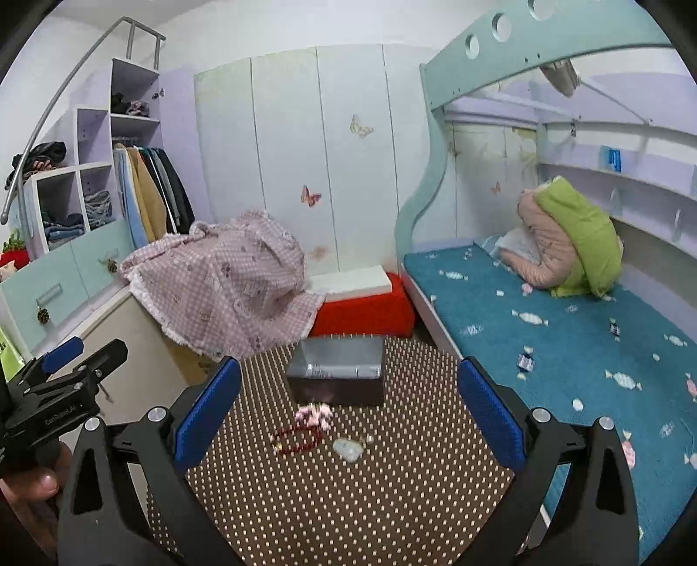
- lens-to-point <202, 170> distance: 1.33 metres
- distance point <263, 89> to point <225, 249>: 1.04 metres
- point <563, 281> ↔ point <318, 198> distance: 1.41 metres
- point <225, 249> or point <263, 89> nearer camera: point <225, 249>
- camera-to-point <476, 478> distance: 0.23 metres
- point <361, 325> depth from viewpoint: 1.48 metres
- deeper of point <318, 198> and point <563, 281>: point <318, 198>
